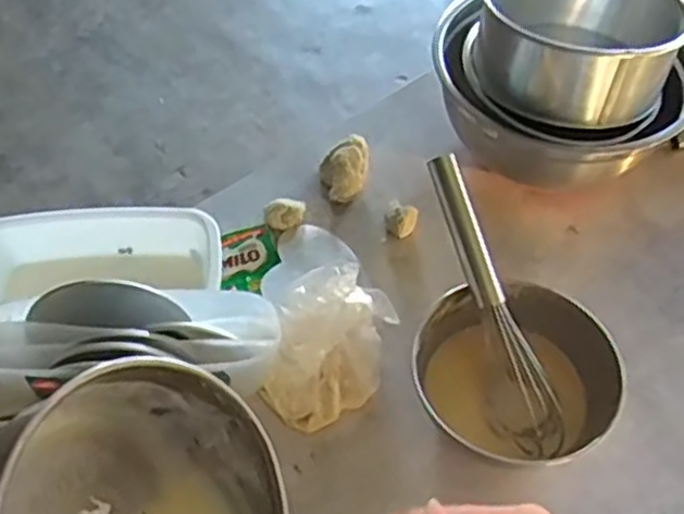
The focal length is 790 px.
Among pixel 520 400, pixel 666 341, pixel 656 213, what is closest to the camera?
pixel 520 400

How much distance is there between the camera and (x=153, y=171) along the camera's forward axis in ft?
5.72

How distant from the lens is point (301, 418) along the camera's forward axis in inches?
25.87

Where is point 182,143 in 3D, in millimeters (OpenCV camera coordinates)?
(-369, -263, 1803)

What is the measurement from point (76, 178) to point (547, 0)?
107.2 cm

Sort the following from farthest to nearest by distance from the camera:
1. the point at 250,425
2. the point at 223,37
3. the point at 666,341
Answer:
the point at 223,37 > the point at 666,341 > the point at 250,425

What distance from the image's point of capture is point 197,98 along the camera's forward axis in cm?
189.8

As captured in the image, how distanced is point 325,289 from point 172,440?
249 millimetres

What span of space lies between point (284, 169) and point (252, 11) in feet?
4.49

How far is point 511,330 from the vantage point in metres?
0.65

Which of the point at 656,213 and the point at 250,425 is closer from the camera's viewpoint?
the point at 250,425

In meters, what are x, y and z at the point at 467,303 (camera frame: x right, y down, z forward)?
(0.103, 0.038, 0.661)

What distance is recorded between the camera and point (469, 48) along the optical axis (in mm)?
780

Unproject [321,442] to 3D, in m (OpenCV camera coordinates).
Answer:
(-0.017, 0.153, 0.650)

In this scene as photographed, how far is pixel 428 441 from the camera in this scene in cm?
65.0

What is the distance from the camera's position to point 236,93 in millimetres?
1910

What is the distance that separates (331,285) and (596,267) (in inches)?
11.62

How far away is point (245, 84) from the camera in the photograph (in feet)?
6.31

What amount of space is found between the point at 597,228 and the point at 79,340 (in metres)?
0.50

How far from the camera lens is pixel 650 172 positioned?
0.83 metres

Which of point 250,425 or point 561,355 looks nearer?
point 250,425

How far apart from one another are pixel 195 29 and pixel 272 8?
8.40 inches
